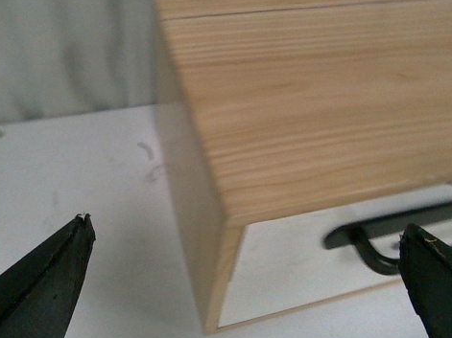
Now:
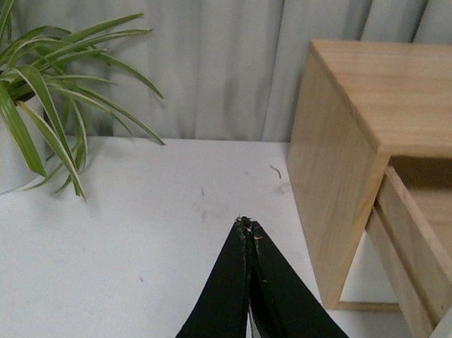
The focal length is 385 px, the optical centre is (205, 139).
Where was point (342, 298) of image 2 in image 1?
[220, 324]
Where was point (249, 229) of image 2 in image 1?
on the gripper
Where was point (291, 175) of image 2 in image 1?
[163, 152]
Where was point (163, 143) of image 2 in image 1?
[1, 133]
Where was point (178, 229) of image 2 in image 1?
hidden
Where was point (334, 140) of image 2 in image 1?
[187, 161]
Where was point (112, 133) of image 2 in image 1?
out of view
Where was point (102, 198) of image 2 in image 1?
out of view
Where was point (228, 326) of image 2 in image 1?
on the gripper
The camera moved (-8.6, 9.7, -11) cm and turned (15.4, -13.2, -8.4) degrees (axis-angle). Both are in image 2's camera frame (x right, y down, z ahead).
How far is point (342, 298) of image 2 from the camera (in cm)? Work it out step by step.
Same point in image 1: (220, 324)
Lens distortion: small
Corrected for the turn = (220, 324) rotated by (-15.4, 13.2, 8.4) degrees = (281, 491)
Parallax in y = 491 - 298 = 193 px
Pixels from centre = 491 - 139 = 352 px
Depth = (focal length * move down - pixels from centre * move ahead) / parallax = (385 * 9.7 - 352 * (-11)) / 193 = (3734.5 - (-3872)) / 193 = 7606.5 / 193 = 39.4 cm
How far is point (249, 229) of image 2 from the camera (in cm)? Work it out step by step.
Same point in image 1: it moves with the camera, so can't triangulate
Depth by eye: about 9.1 cm
